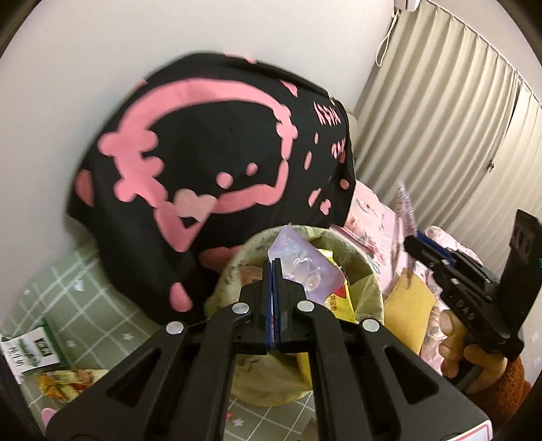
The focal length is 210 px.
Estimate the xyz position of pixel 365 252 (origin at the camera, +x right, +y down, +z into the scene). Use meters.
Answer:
(0.481, 0.177, 0.949)

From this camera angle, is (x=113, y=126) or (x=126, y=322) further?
(x=126, y=322)

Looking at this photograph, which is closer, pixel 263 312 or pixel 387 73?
pixel 263 312

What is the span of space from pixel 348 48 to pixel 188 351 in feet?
3.489

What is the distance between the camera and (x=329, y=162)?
26.91 inches

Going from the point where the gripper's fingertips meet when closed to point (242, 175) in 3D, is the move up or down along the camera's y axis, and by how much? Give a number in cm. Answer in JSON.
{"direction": "up", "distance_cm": 9.0}

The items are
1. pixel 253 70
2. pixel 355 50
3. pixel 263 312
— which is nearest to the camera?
pixel 263 312

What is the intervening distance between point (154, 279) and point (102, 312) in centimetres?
10.6

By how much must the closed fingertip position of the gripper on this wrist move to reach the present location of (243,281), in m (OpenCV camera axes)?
(-0.029, 0.040, 0.106)

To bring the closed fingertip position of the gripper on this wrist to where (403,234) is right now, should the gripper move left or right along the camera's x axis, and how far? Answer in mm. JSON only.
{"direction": "right", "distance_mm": 130}

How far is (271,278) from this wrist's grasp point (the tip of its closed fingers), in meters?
0.027

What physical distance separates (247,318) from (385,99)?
2043 millimetres

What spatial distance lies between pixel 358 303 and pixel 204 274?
256mm

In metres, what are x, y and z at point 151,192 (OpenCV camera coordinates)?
(-0.144, -0.030, 0.227)

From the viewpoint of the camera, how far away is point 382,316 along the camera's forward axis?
0.761 feet

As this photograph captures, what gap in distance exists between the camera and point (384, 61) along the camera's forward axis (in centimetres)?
124.9

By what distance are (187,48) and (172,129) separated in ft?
0.417

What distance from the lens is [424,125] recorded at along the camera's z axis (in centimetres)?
133.9

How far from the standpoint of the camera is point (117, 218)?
6.87 inches

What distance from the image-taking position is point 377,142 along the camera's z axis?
5.486ft

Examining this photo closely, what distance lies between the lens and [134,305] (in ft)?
0.695

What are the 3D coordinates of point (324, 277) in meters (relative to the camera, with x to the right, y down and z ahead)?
(0.047, 0.050, 0.164)

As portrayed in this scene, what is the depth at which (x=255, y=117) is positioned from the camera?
0.916 feet

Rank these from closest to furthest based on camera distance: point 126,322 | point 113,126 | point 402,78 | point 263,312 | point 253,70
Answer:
point 263,312 → point 113,126 → point 126,322 → point 253,70 → point 402,78

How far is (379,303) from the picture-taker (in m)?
0.245

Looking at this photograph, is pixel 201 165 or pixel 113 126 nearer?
pixel 113 126

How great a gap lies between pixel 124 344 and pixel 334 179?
1.001m
